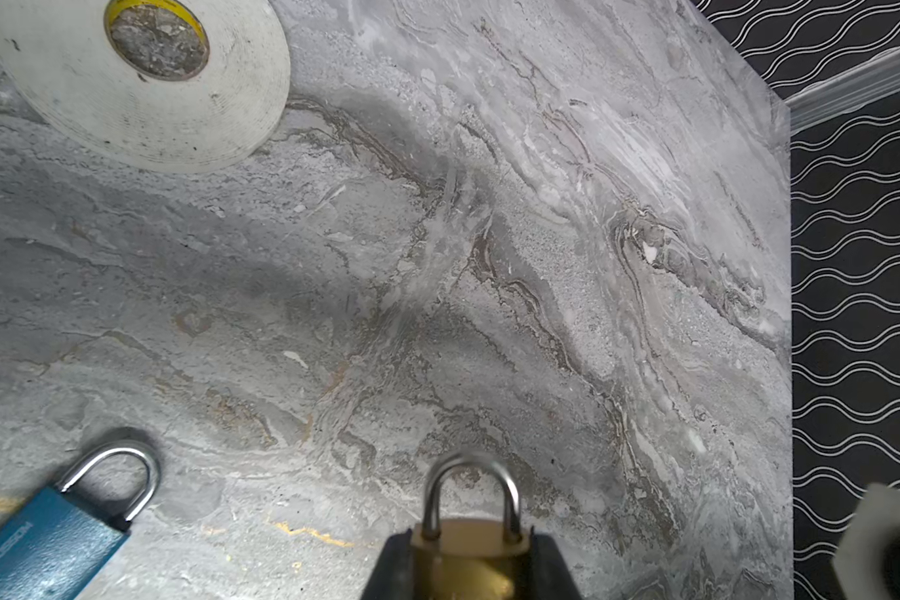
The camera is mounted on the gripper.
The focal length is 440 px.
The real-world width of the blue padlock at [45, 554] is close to 1.4 inches.
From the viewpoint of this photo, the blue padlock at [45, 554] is 6.7 inches away.
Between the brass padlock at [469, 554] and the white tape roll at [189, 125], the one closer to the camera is the brass padlock.
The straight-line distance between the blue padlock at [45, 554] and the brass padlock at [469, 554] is 7.6 inches.
